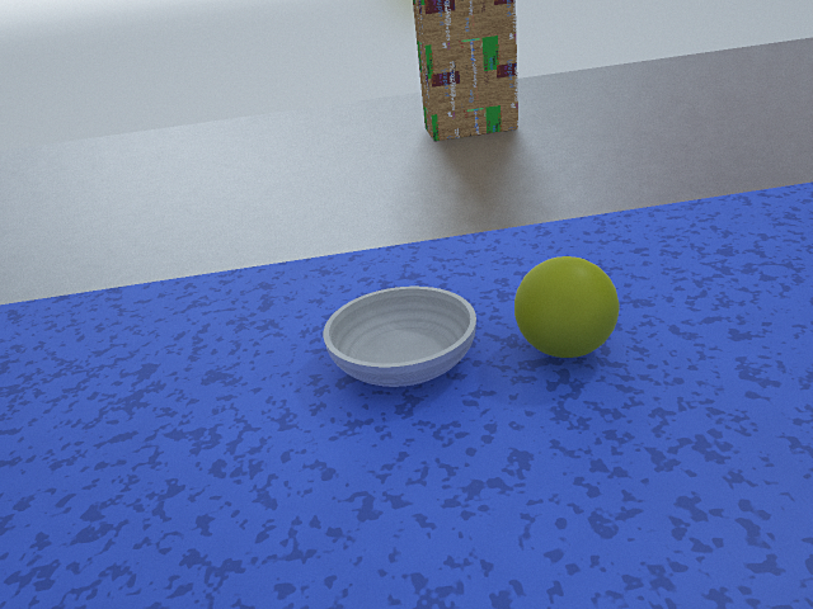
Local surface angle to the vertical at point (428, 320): 46 degrees
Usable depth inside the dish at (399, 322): 2.2 centimeters
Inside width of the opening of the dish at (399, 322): 8.2 centimeters
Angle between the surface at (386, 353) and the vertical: 90 degrees
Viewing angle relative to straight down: 61 degrees
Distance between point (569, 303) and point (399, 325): 11.8 centimeters
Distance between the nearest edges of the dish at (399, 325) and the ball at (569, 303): 2.2 centimeters
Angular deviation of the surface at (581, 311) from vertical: 25 degrees
